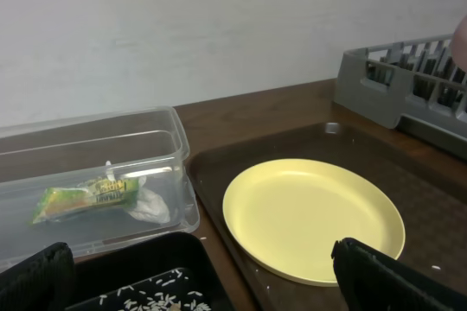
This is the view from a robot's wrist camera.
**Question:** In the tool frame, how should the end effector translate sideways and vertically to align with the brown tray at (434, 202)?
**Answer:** 27.6 cm right and 12.2 cm down.

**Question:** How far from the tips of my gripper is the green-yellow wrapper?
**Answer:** 25.9 cm.

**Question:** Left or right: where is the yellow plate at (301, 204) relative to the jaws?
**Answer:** Right.

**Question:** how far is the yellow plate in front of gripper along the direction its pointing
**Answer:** 20.7 cm.

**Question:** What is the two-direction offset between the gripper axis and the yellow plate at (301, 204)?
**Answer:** 12.1 cm right and 12.8 cm down.

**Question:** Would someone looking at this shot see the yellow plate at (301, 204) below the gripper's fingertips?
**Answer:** No.

